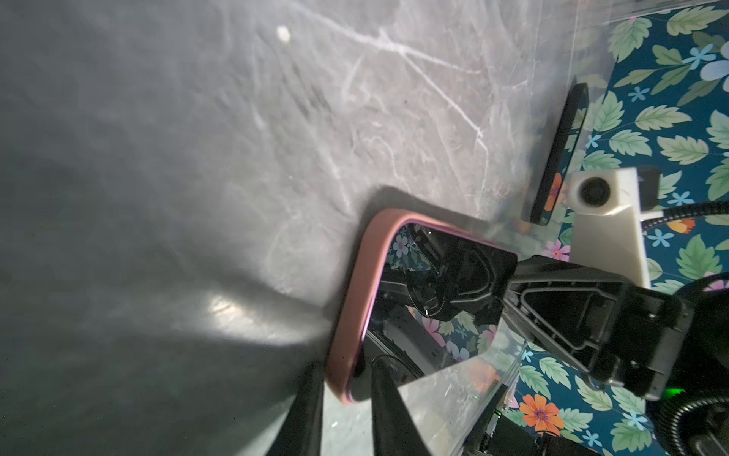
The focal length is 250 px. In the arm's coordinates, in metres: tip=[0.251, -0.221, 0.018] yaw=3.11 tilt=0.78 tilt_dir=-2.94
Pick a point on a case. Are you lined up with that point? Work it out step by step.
Case: at (366, 276)
Spot straight below the gripper: (347, 377)
Gap right in the image ~ 0.010 m
Gap up in the image ~ 0.035 m
Image right, in the arm's axes = (cos(yaw), sin(yaw)) = (cos(3.11), sin(3.11)) = (-1.000, 0.032)
Image up, in the arm's axes = (-sin(yaw), cos(yaw)) = (-0.032, -1.000)
Move = gap right * image right + gap up * image up = 0.010 * (-1.000, 0.032) + 0.035 * (-0.032, -1.000) = (-0.011, -0.035) m
Target = tip + move = (0.251, -0.221) + (-0.011, -0.035) = (0.240, -0.256) m
Length of the move = sqrt((-0.011)**2 + (-0.035)**2) = 0.037 m
Lined up (within 0.02 m)? 0.037 >= 0.02, so no
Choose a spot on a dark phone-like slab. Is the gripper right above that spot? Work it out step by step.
Dark phone-like slab: at (560, 150)
Spot straight below the gripper: (347, 377)
Gap right in the image ~ 0.329 m
Gap up in the image ~ 0.072 m
Image right, in the arm's axes = (cos(yaw), sin(yaw)) = (cos(3.11), sin(3.11)) = (-1.000, 0.032)
Image up, in the arm's axes = (-sin(yaw), cos(yaw)) = (-0.032, -1.000)
Move = gap right * image right + gap up * image up = 0.329 * (-1.000, 0.032) + 0.072 * (-0.032, -1.000) = (-0.331, -0.061) m
Target = tip + move = (0.251, -0.221) + (-0.331, -0.061) = (-0.080, -0.282) m
Length of the move = sqrt((-0.331)**2 + (-0.061)**2) = 0.337 m
Lined up (within 0.02 m)? 0.337 >= 0.02, so no
